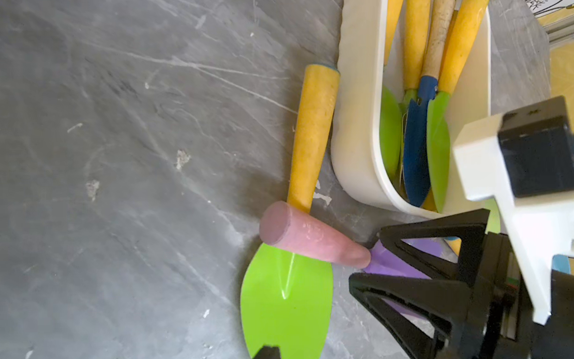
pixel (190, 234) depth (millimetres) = 196
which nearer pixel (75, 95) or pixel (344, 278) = pixel (75, 95)
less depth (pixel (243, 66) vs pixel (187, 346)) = pixel (187, 346)
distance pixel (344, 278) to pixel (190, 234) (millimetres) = 126
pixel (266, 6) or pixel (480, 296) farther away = pixel (266, 6)
